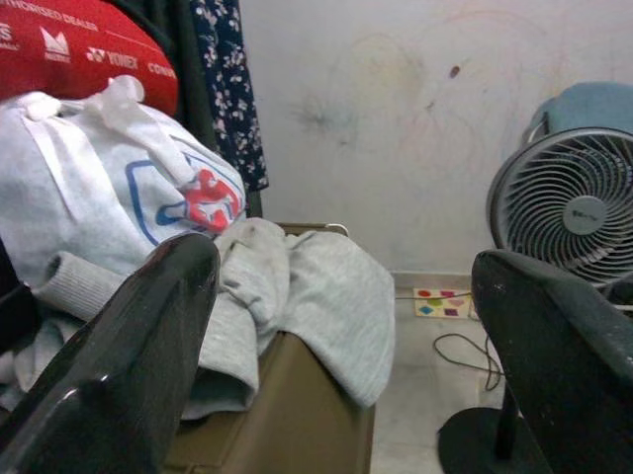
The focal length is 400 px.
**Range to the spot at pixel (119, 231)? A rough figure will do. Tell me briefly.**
The distance from the camera to the spot at pixel (119, 231) is 12 in.

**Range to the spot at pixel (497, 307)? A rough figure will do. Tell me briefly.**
The distance from the camera to the spot at pixel (497, 307) is 4 in.

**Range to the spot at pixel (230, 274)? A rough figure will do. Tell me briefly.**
The distance from the camera to the spot at pixel (230, 274) is 10 in.

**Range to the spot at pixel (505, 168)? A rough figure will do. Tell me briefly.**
The distance from the camera to the spot at pixel (505, 168) is 25 in.

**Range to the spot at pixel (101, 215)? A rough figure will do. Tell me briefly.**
The distance from the camera to the spot at pixel (101, 215) is 12 in.

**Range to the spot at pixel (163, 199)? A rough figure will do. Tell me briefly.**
The distance from the camera to the spot at pixel (163, 199) is 14 in.

